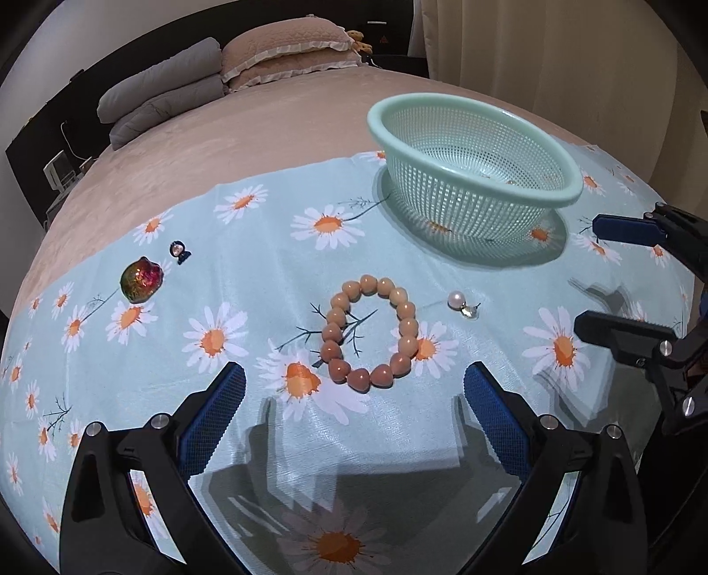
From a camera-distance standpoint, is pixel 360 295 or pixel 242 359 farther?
pixel 360 295

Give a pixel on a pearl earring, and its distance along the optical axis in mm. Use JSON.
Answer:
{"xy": [462, 304], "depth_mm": 173}

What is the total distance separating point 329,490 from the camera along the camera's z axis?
0.110m

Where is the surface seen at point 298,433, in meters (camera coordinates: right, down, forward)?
(-0.028, 0.076, 0.126)

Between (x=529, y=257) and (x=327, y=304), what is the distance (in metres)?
0.175

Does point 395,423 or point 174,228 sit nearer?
point 395,423

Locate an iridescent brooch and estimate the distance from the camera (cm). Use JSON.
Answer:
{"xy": [141, 280], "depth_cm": 19.3}

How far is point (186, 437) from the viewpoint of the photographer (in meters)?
0.060

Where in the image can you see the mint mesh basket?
(548, 151)

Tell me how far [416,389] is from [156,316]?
0.205 m

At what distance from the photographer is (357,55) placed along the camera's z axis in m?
1.027

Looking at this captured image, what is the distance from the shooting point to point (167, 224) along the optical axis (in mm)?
254

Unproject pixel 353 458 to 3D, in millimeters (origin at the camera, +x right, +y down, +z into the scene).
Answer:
(1, 87, 119)

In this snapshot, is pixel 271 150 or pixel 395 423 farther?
pixel 271 150

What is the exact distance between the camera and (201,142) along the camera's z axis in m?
0.434

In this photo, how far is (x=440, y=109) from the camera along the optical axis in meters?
0.263

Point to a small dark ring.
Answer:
[179, 252]

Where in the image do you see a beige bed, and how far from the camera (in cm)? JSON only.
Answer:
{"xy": [248, 133], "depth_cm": 41.3}

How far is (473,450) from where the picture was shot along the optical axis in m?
0.118

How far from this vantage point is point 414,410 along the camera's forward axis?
0.134 meters

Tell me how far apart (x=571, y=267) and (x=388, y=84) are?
0.743 meters

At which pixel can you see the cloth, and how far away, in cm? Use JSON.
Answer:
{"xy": [248, 310], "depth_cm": 17.6}

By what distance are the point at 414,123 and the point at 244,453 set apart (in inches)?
13.49
